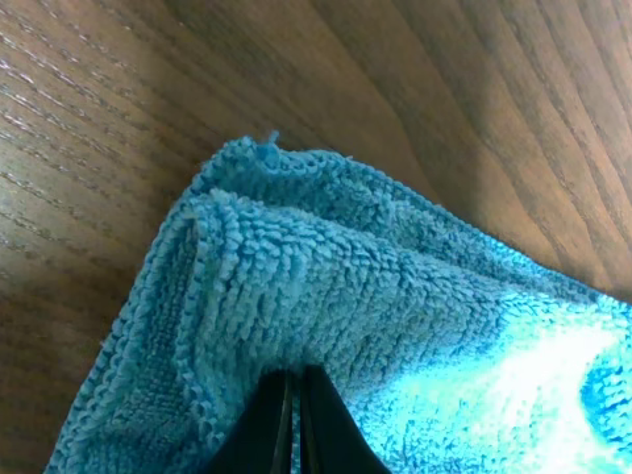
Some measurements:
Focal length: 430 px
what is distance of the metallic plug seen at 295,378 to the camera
There isn't a metallic plug in this view.
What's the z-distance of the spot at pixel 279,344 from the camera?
The camera is 8.2 cm from the spot at pixel 279,344.
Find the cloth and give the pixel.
396,303
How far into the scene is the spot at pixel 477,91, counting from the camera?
Estimated at 10.9 cm.
